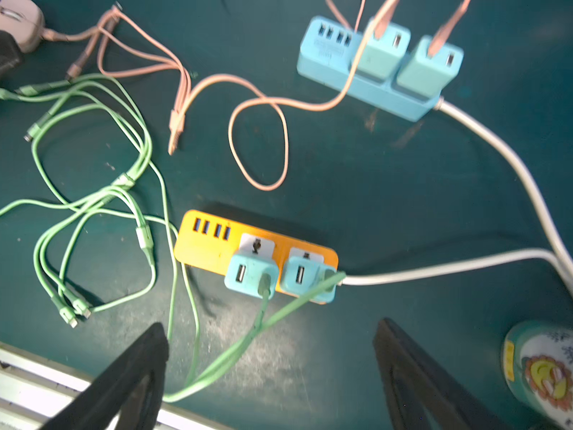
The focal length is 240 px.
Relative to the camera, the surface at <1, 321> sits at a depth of 9.5 inches.
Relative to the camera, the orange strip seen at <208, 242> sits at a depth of 9.2 inches.
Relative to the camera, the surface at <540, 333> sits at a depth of 10.1 inches.
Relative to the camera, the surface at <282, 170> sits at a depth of 11.1 inches.
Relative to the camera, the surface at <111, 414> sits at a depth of 2.5 inches.
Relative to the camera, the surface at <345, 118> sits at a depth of 11.7 inches.
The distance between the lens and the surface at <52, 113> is 10.5 inches.
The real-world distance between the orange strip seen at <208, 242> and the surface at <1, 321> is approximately 9.7 inches.
